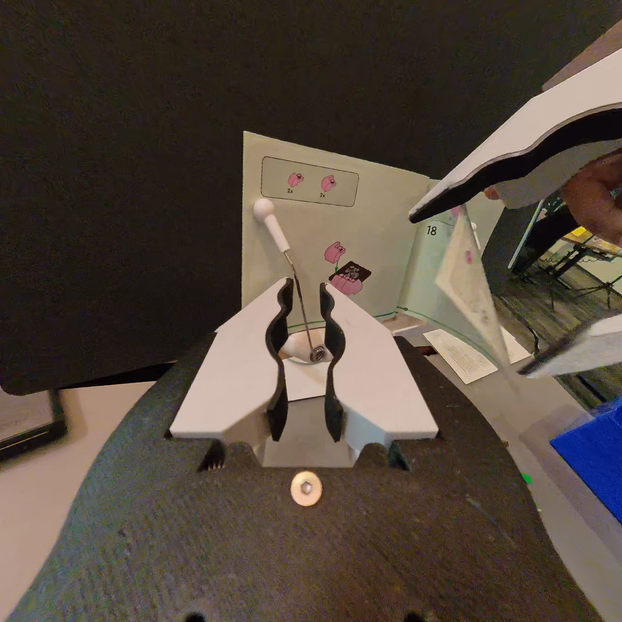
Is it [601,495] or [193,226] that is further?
[601,495]

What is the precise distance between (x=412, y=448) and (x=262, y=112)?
5.10 inches

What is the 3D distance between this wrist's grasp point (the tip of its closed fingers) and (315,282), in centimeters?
0.4

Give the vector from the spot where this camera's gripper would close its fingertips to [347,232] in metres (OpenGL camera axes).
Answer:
(0.022, 0.032, -0.003)

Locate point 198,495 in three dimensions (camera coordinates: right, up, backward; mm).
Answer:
(-21, -35, -49)

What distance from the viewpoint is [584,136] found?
0.103 m

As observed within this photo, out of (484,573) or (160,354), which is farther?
(160,354)

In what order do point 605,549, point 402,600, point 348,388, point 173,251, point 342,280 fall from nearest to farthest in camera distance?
point 402,600 → point 348,388 → point 173,251 → point 342,280 → point 605,549

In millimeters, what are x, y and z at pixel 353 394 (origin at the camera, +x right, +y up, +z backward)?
(12, -23, -73)

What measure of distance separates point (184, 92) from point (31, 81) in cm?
4.0

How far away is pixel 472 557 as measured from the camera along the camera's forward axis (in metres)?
0.042

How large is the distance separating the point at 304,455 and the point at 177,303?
0.691ft

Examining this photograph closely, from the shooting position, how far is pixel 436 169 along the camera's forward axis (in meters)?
0.181

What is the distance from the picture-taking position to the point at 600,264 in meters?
4.360

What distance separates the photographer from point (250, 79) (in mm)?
100

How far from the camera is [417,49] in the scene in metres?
0.135

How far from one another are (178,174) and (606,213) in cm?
20.4

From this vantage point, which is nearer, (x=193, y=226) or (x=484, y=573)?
(x=484, y=573)

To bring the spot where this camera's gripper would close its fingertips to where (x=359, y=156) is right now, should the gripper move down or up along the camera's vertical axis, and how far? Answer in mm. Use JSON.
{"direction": "up", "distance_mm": 69}

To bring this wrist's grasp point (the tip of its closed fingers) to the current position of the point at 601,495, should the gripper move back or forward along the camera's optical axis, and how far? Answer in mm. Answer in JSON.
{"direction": "forward", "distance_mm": 202}

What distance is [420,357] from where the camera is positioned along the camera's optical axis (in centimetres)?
8.6

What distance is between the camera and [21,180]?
7.7cm

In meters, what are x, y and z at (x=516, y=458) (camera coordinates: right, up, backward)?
(0.280, -0.201, -0.355)

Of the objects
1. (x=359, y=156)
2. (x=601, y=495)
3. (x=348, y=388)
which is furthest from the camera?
(x=601, y=495)

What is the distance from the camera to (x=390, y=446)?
0.063m

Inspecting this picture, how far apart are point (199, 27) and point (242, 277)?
8.8 cm

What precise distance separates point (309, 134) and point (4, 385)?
0.502 ft
